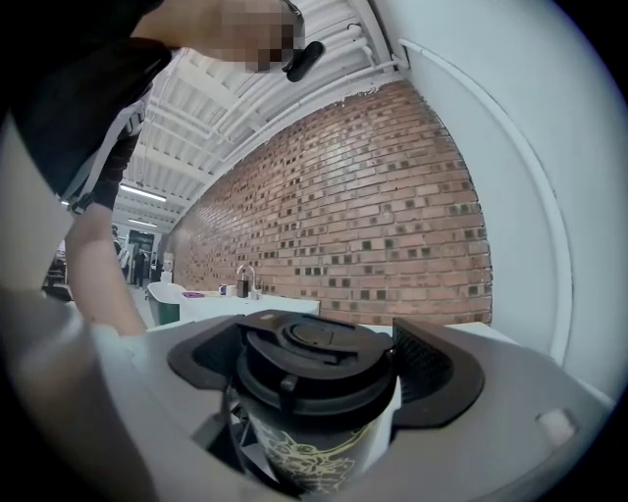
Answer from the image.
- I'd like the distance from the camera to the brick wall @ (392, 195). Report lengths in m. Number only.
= 0.681
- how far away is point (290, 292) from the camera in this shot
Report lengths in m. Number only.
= 0.896
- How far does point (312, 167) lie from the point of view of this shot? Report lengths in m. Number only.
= 0.989
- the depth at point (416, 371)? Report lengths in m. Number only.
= 0.060
